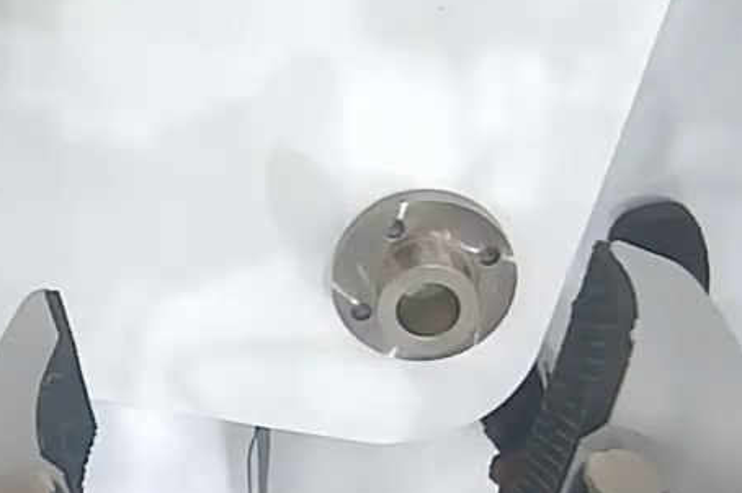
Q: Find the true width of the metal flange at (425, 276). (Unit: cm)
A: About 5.7 centimetres.
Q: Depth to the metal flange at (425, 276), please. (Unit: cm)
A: 22.3 centimetres.
